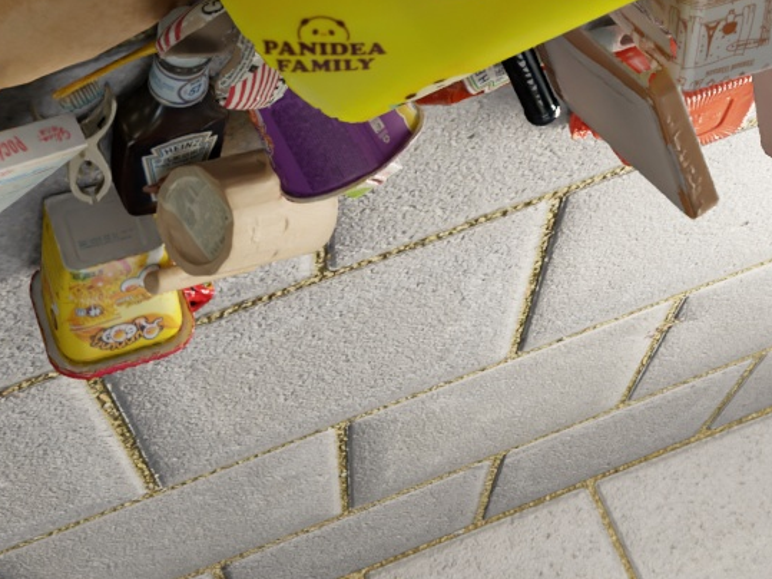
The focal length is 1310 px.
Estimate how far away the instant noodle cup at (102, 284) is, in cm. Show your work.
Endpoints: (112, 190), (112, 373)
Physical size ≈ 13.9 cm
Apparent size = 373 − 190 = 183 px
Distance = focal length × physical size ÷ apparent size = 1310 × 13.9 ÷ 183 = 99.5 cm
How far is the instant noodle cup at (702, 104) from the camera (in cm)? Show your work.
Endpoints: (570, 114), (750, 114)
Physical size ≈ 15.4 cm
Apparent size = 750 − 570 = 180 px
Distance = focal length × physical size ÷ apparent size = 1310 × 15.4 ÷ 180 = 112.1 cm
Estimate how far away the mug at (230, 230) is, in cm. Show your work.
Endpoints: (146, 275), (335, 227)
Physical size ≈ 13.9 cm
Apparent size = √((335 − 146)² + (275 − 227)²) = 195 px
Distance = focal length × physical size ÷ apparent size = 1310 × 13.9 ÷ 195 = 93.4 cm
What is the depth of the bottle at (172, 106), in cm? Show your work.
Endpoints: (211, 0), (141, 215)
Physical size ≈ 15.7 cm
Apparent size = √((211 − 141)² + (215 − 0)²) = 226 px
Distance = focal length × physical size ÷ apparent size = 1310 × 15.7 ÷ 226 = 91.0 cm
